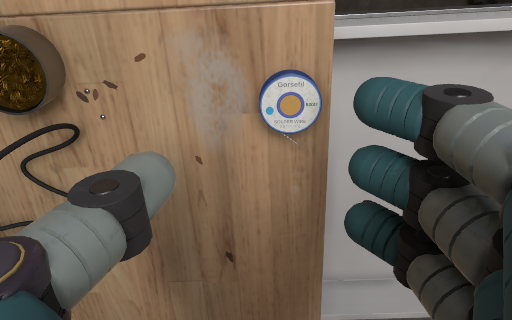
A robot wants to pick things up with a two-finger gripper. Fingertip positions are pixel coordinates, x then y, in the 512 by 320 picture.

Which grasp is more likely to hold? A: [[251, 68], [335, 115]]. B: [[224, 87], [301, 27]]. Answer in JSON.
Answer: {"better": "A", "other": "misses"}

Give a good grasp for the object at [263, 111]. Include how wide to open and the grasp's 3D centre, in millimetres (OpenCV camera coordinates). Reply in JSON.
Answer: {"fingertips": [[248, 110], [331, 90]], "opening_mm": 76, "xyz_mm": [30, -53, 331]}

